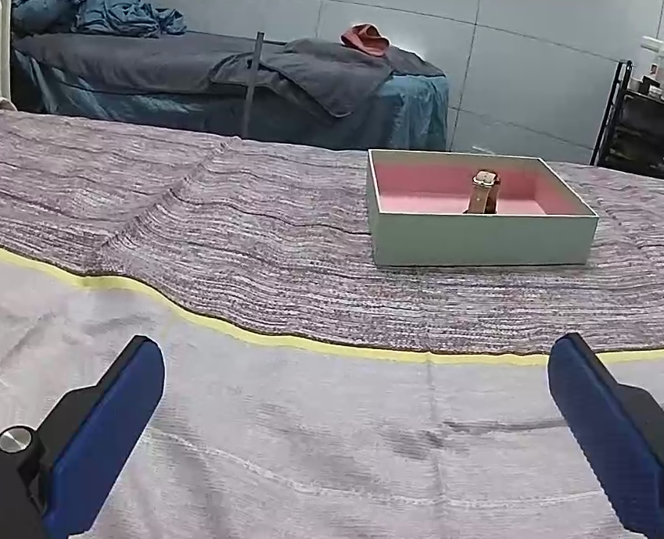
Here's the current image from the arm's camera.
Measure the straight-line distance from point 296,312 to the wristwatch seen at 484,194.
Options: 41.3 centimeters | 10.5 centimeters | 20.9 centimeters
20.9 centimeters
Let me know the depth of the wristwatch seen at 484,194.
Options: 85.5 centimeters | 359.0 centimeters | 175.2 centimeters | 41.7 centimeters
41.7 centimeters
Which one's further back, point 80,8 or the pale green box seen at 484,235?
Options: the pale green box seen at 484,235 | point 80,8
point 80,8
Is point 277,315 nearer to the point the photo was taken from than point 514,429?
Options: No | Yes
No
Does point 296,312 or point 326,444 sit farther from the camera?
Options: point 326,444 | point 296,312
point 296,312
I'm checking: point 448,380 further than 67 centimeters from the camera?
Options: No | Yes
No
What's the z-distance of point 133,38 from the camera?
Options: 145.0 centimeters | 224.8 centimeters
145.0 centimeters
